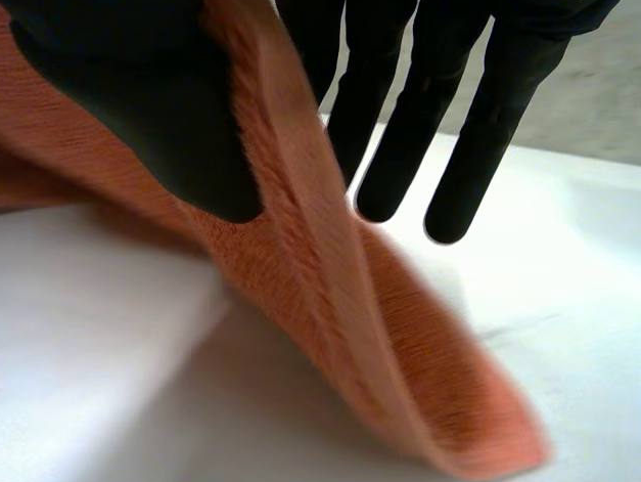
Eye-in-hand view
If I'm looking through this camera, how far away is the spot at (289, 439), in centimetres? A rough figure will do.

about 12 centimetres

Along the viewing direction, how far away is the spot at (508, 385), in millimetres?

about 147 millimetres

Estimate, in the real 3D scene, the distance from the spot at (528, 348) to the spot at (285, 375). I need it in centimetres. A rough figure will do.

about 10 centimetres

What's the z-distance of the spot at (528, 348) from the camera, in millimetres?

about 166 millimetres

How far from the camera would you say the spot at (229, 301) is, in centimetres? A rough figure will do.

about 17 centimetres

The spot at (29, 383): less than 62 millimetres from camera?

no

